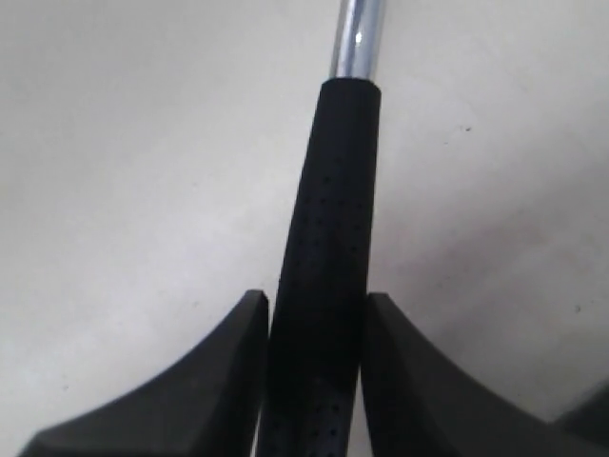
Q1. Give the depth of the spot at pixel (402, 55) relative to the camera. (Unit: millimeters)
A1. 156 mm.

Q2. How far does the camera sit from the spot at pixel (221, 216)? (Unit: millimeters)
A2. Roughly 170 mm from the viewpoint.

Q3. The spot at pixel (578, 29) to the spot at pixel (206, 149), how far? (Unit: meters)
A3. approx 0.13 m

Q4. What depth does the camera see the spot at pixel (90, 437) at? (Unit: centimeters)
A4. Maybe 5 cm.

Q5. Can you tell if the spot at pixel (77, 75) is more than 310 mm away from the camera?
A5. no

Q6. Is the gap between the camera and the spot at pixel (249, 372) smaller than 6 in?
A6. yes

